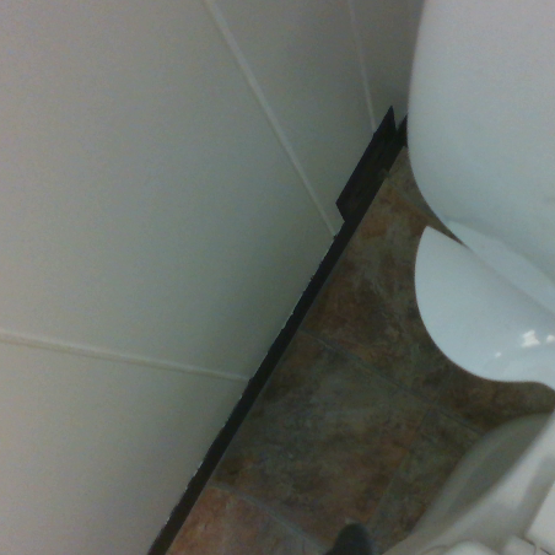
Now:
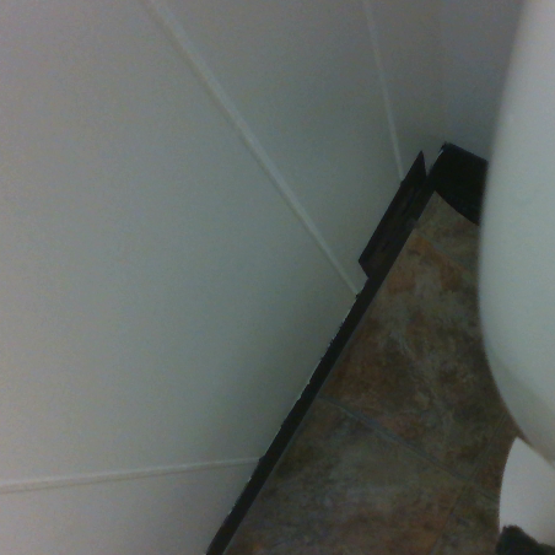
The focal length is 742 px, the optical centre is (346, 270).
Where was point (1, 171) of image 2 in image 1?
[84, 91]
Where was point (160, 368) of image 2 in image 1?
[176, 271]
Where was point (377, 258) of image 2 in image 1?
[352, 203]
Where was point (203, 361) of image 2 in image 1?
[208, 272]
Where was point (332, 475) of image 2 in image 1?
[312, 400]
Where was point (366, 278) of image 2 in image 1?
[342, 221]
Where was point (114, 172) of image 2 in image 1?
[154, 100]
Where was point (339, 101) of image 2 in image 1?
[320, 55]
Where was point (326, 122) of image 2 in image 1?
[309, 72]
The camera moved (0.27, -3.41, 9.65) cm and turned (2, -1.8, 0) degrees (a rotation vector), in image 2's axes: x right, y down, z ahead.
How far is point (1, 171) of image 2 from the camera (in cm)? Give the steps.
In image 1: (84, 91)
Lens distortion: small
Corrected for the turn = (84, 91) rotated by (-2, 1.8, 0) degrees = (112, 120)
Shift in x = 112 − 1 = 111 px
Pixels from centre = 112 − 346 = -234 px
Depth = (focal length × move right − pixels from centre × move ahead) ÷ shift = (742 × 0.27 − (-234) × 9.65) ÷ 111 = (200.34 − (-2258.1)) ÷ 111 = 2458.44 ÷ 111 = 22.1 cm
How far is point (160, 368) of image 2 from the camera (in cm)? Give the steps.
In image 1: (176, 271)
Lens distortion: small
Corrected for the turn = (176, 271) rotated by (-2, 1.8, 0) degrees = (200, 297)
Shift in y = 297 − 368 = -71 px
Pixels from centre = 297 − 270 = 27 px
Depth = (focal length × move down − pixels from centre × move ahead) ÷ shift = (742 × (-3.41) − 27 × 9.65) ÷ (-71) = (-2530.22 − 260.55) ÷ (-71) = -2790.77 ÷ (-71) = 39.3 cm
